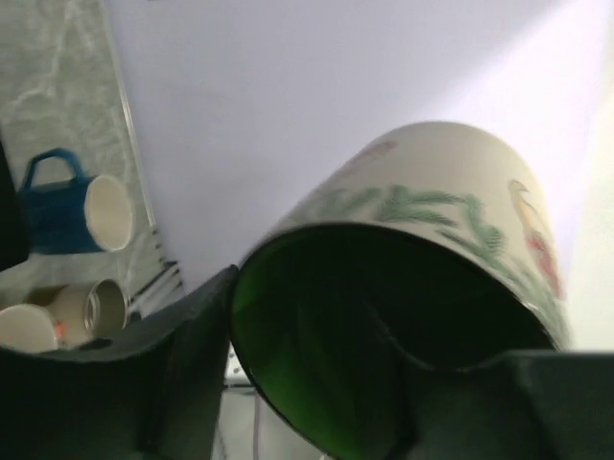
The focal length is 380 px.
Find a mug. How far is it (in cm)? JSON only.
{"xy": [82, 215], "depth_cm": 36.7}
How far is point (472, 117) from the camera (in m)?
0.694
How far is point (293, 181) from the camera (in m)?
0.750
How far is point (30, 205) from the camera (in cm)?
38.1
